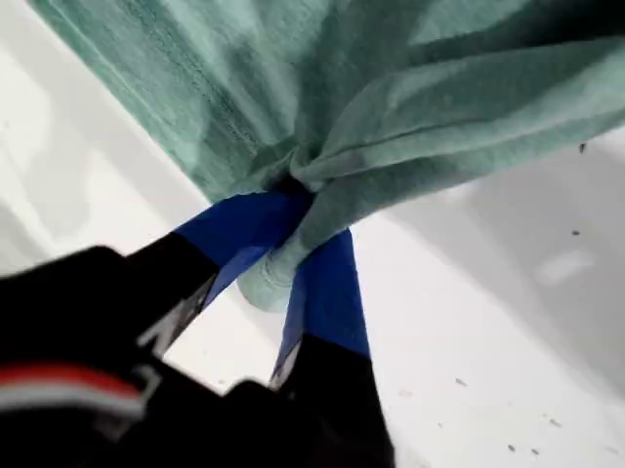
Query: Please report the distance between the lens and the surface at (409, 341). A rough figure will do. Write numbers in words.
Result: nineteen centimetres
Query: Tell me the distance from the viewpoint to the surface at (581, 156). A rough figure will do. Write numbers in words.
Result: twelve centimetres
Query: Is the camera closer to the surface at (570, 204) than to the surface at (379, 348)? Answer yes or no.
Result: yes
Query: Need the farther of the surface at (233, 328) and the surface at (548, 353) from the camera.
Result: the surface at (233, 328)
Query: i need the depth for the surface at (415, 408)
A rough figure will do. Write numbers in words.
Result: twenty-one centimetres
Query: how far apart the surface at (570, 204) and the surface at (415, 408)
A rough figure will do. Write numbers in words.
Result: twelve centimetres
Query: Checking: how far is the surface at (548, 353) from the surface at (409, 341)? A rough figure will do. Write numbers in words.
Result: five centimetres
